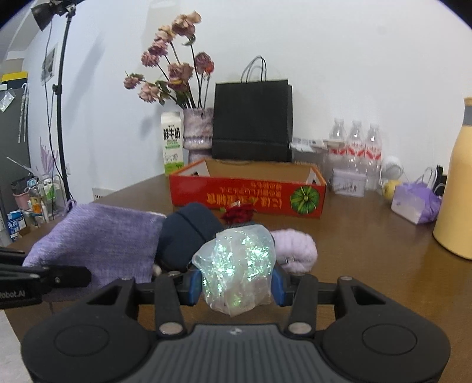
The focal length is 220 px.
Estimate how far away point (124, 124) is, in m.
0.964
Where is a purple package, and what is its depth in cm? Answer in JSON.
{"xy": [415, 202], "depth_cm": 38.7}
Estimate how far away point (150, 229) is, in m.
0.210
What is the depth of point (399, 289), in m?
0.214
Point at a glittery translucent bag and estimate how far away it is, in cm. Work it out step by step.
Location: (236, 262)
Opposite edges: (225, 229), (252, 308)
Size in the image = sqrt((252 - 225)^2 + (308 - 229)^2) = 83 px
Actual size: about 5.1 cm
Distance = focal length * actual size / size in the image = 220 * 5.1 / 83 = 13.5 cm
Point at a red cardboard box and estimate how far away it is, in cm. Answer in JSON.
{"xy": [277, 188], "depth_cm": 41.4}
